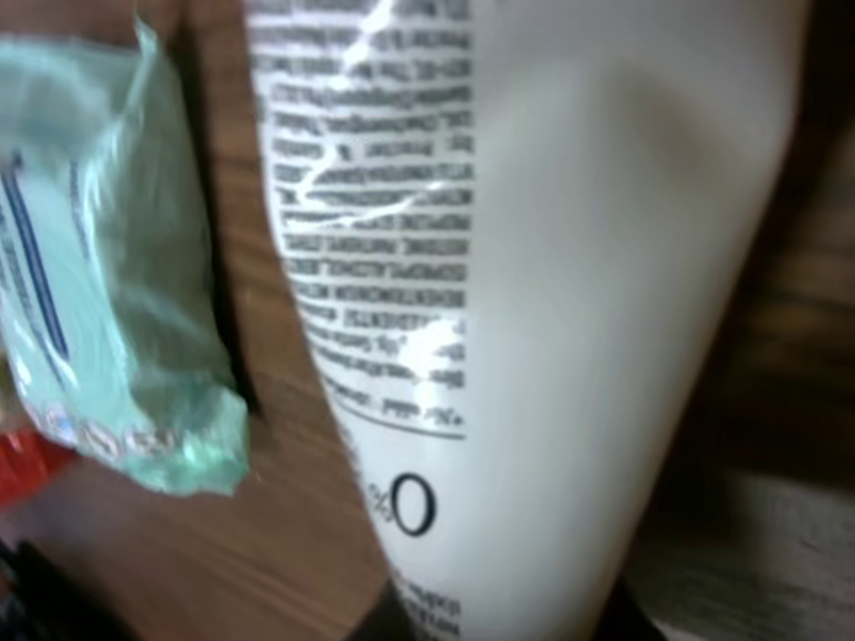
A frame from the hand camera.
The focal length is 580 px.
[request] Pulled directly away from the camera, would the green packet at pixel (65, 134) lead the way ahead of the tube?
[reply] Yes.
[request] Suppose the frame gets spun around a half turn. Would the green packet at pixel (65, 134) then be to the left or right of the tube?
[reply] Right.
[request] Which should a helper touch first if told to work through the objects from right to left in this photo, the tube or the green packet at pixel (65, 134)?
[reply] The tube.
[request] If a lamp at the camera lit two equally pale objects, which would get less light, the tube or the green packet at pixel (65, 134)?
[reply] The green packet.
